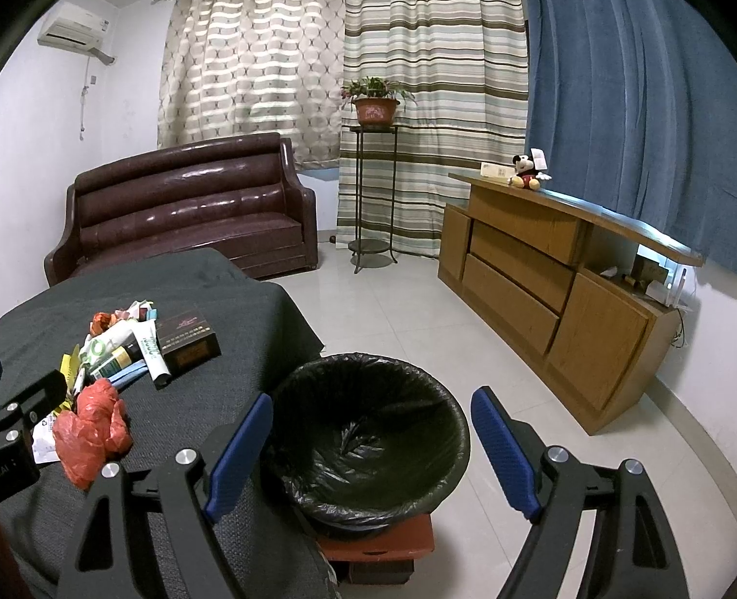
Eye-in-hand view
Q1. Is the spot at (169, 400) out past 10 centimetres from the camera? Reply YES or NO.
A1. YES

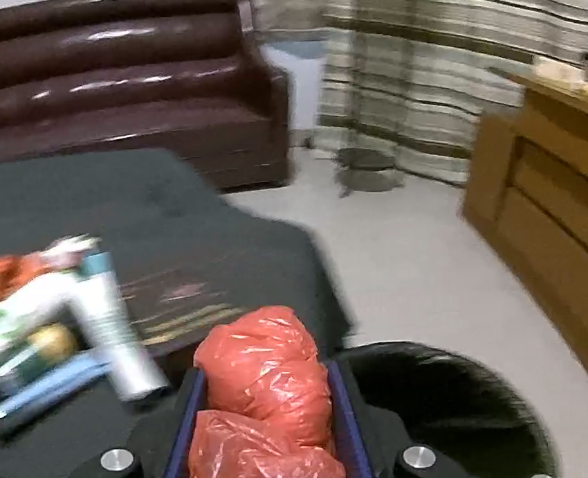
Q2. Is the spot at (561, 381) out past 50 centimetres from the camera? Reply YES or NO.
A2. YES

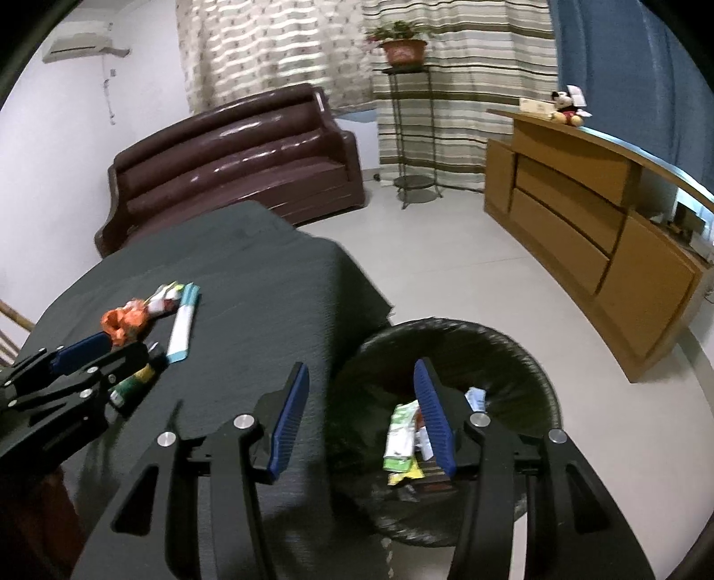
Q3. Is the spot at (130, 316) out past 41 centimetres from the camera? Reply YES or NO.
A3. NO

